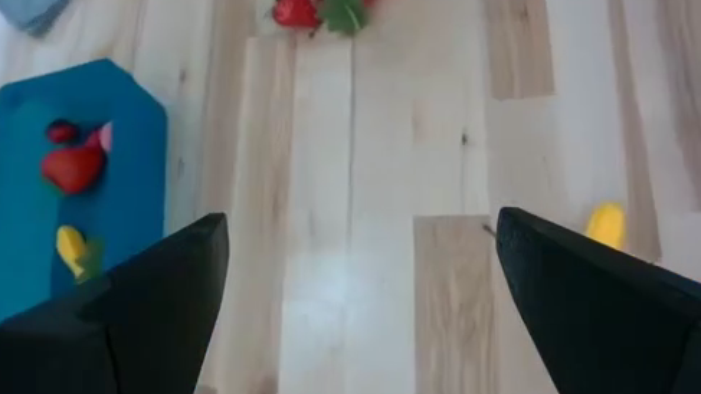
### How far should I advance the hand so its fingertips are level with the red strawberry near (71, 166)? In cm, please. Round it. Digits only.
25

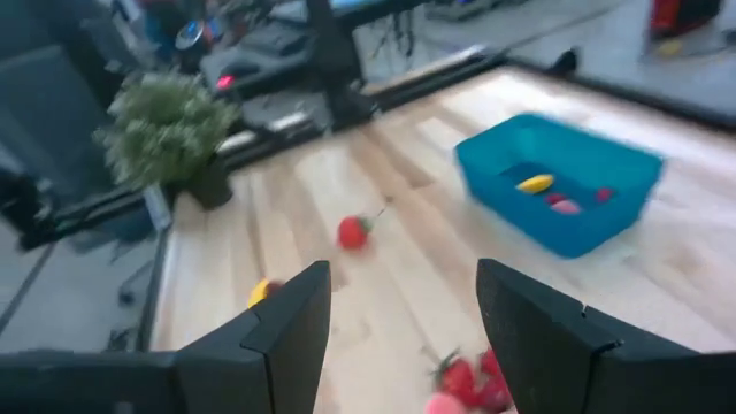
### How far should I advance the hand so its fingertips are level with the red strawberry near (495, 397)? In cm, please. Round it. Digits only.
11

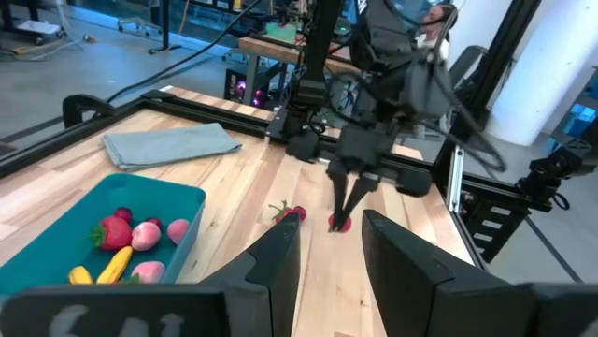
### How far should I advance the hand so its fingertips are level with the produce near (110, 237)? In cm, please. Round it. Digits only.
20

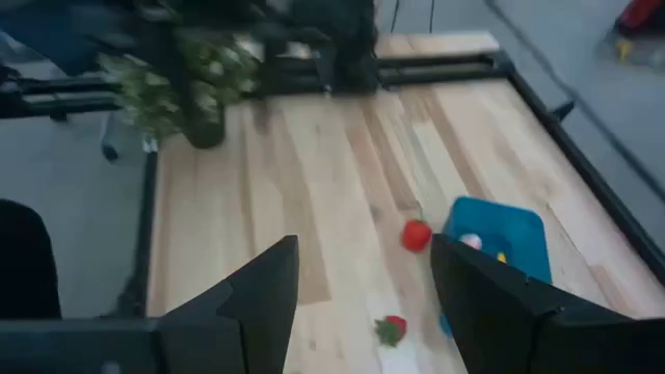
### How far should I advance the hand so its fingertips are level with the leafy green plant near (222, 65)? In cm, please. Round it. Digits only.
37

